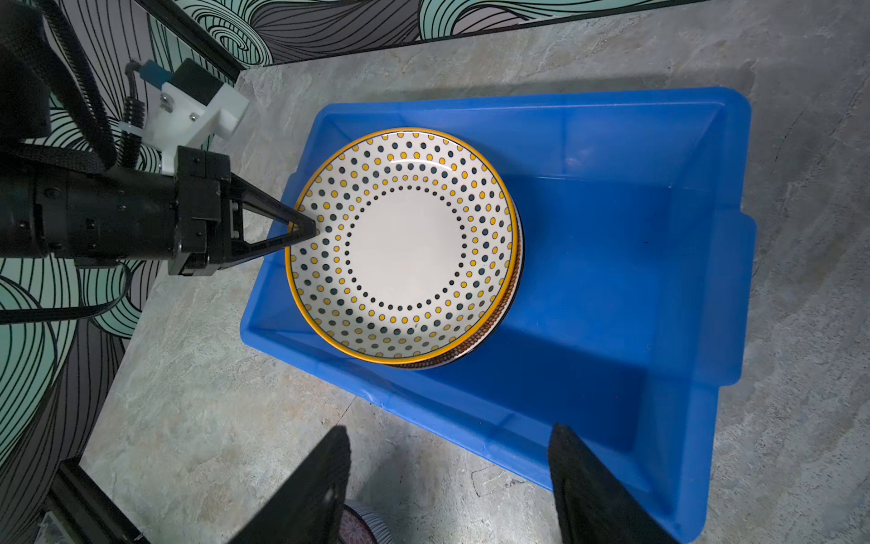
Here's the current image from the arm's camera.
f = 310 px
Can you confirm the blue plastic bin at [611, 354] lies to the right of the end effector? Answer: yep
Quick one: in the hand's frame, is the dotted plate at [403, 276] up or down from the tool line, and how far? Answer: 4.9 cm down
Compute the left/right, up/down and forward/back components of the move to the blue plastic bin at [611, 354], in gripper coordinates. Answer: 13.9 cm right, 8.7 cm down and 13.4 cm forward
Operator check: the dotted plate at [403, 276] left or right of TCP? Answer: left
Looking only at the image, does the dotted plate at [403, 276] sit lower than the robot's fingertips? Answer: nope
